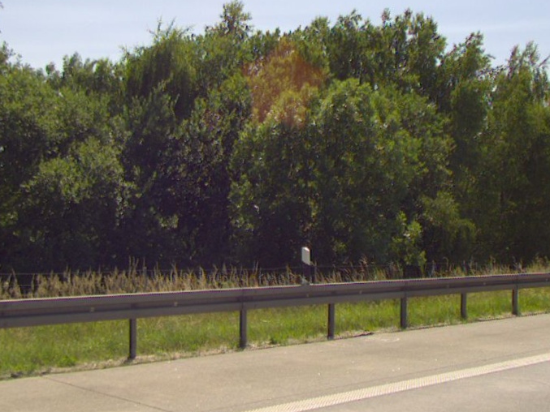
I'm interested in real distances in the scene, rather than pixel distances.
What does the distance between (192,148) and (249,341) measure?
55.5ft

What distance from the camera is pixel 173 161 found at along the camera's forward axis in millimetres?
28226

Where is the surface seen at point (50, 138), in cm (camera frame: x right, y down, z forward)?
(-730, -212, 2570)

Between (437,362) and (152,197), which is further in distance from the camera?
(152,197)

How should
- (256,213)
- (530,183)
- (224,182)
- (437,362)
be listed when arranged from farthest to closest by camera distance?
(530,183)
(224,182)
(256,213)
(437,362)

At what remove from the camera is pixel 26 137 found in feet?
82.4

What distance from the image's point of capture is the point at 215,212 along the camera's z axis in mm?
27869

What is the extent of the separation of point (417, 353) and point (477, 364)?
113 cm

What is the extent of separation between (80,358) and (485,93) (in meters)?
42.9

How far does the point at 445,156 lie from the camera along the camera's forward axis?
1473 inches

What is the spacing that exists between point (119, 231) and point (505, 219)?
2791 centimetres

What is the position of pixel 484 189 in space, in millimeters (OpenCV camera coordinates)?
(11486, -870, 46196)

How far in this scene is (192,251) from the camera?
31.7 metres

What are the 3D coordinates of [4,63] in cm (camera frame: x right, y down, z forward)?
(-1036, -527, 3017)

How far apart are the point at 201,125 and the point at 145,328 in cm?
1557

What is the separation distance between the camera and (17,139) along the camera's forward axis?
27.4m

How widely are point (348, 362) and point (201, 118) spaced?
2018cm

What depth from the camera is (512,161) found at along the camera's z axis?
155 ft

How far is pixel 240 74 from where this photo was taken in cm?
3416

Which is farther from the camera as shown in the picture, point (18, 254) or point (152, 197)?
point (152, 197)

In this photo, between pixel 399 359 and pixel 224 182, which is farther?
pixel 224 182

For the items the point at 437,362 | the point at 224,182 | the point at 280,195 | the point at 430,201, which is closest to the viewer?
the point at 437,362

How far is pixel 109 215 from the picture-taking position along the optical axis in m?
25.6
